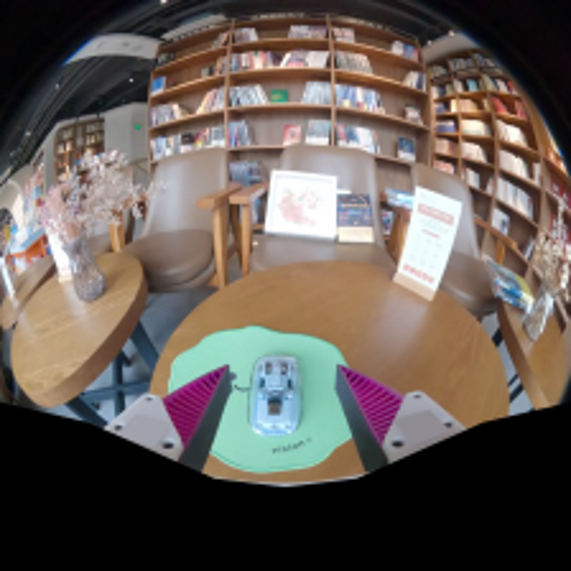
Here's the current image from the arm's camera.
Tell me the distance from the viewpoint to the point at (184,131). In inches, please. Number only.
Answer:
65.4
Need depth of the point at (225,429) from the camera. In inches, please. Number only.
Answer:
8.2
Report the depth difference of the point at (314,174) with respect to the point at (455,409). In inches, please. Number only.
Answer:
27.3
Along the viewing direction, how far away is the point at (421,432)? In inches, please. Number only.
Answer:
2.5
Need the farther of the point at (154,118) and the point at (472,335) from the camera.
Answer:
point at (154,118)
In three-dimensional space, how far apart are the point at (421,432) and the point at (472,335)? In inches, please. Number only.
Answer:
16.1
How much distance lies between the point at (314,174) and the point at (225,429), point to point? In inches, please. Number only.
Answer:
38.1
How far apart, point to point, are the point at (184,131) and the point at (154,118)? In inches, please. Number only.
Answer:
15.5
